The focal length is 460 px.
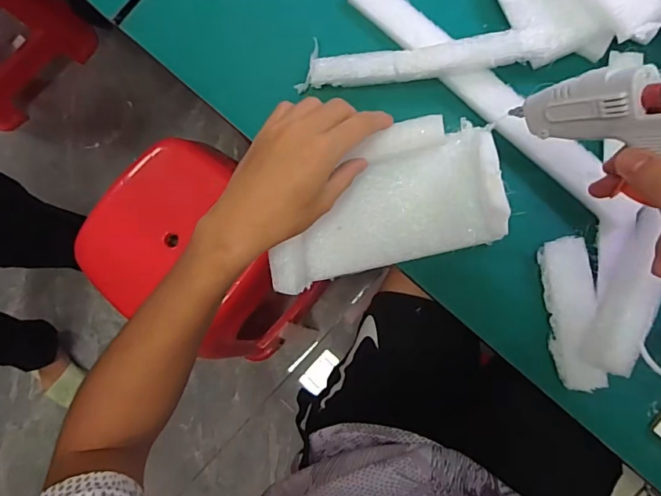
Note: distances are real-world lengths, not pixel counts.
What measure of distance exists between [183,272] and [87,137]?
4.107ft

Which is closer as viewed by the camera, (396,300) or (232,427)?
(396,300)

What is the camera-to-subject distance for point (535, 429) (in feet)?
1.75

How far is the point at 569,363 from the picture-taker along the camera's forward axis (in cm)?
38.5

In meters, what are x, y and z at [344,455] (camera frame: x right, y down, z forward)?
(0.016, 0.228, 0.510)

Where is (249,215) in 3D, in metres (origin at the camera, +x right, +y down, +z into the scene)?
(-0.055, -0.022, 0.314)

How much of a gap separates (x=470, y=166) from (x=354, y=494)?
0.29m

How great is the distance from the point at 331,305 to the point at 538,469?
2.363 ft

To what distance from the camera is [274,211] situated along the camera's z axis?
31.8 cm

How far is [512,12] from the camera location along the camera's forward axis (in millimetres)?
418

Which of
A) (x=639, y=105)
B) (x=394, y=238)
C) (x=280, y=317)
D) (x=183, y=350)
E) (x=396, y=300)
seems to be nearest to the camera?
(x=639, y=105)

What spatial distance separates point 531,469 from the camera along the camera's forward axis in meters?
0.53

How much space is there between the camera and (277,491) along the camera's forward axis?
47.9 cm

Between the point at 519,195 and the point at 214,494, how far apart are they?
1.12m

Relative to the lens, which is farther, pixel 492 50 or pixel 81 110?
pixel 81 110

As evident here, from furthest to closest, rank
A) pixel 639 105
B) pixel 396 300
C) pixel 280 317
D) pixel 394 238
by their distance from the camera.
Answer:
1. pixel 280 317
2. pixel 396 300
3. pixel 394 238
4. pixel 639 105

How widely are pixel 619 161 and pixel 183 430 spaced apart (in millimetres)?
1221

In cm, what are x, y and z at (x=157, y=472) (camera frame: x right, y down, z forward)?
(-45.0, 58.4, 120.8)

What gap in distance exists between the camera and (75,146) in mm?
1357

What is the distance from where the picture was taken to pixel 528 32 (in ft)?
1.24

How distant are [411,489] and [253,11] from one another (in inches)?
19.31

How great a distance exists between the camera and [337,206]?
0.42m
